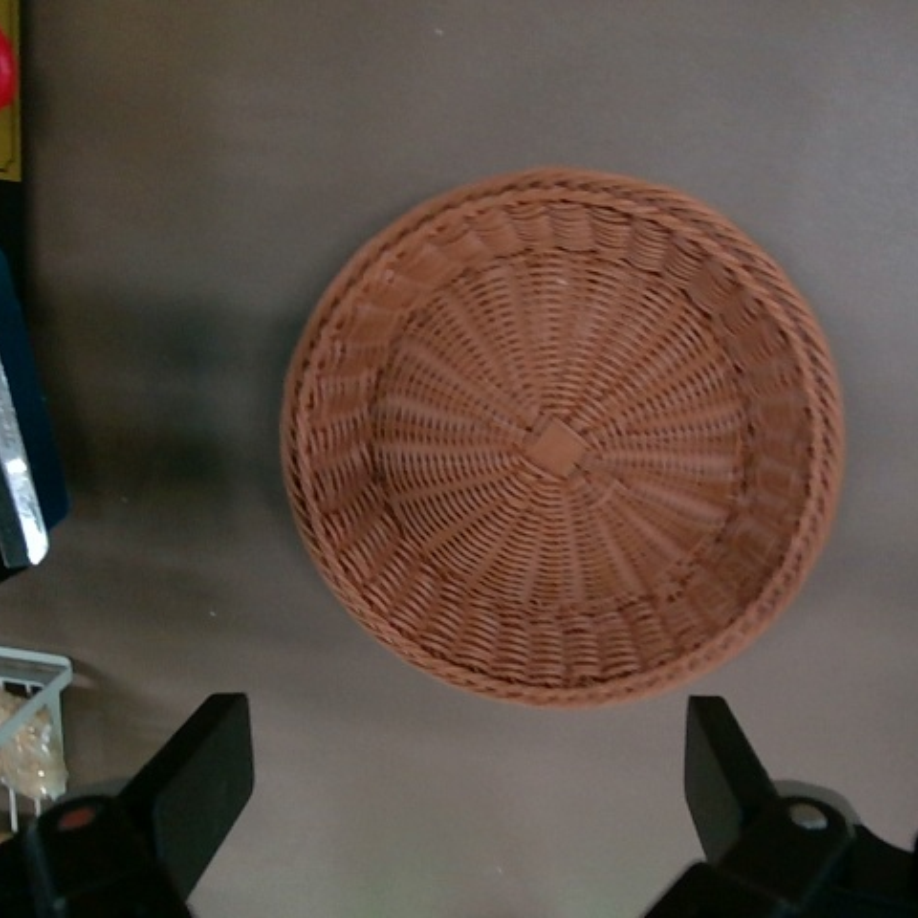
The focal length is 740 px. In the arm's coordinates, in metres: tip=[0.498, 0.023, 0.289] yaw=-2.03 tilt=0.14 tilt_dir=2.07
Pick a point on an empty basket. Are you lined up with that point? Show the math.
Empty basket: at (563, 435)
Spot straight below the gripper: (543, 427)
Gap right in the picture ≈ 0.011 m
Gap up in the picture ≈ -0.005 m
Picture right, in the arm's axes = (cos(yaw), sin(yaw)) = (cos(-2.03), sin(-2.03)) = (-0.443, -0.896)
Picture up, in the arm's axes = (-sin(yaw), cos(yaw)) = (0.896, -0.443)
Move = gap right * picture right + gap up * picture up = 0.011 * (-0.443, -0.896) + (-0.005) * (0.896, -0.443) = (-0.009, -0.008) m
New position = tip + move = (0.498, 0.023) + (-0.009, -0.008) = (0.489, 0.015) m
Distance to move = sqrt((-0.009)^2 + (-0.008)^2) = 0.012 m
Lined up (within 0.02 m)? 0.012 < 0.02, so yes
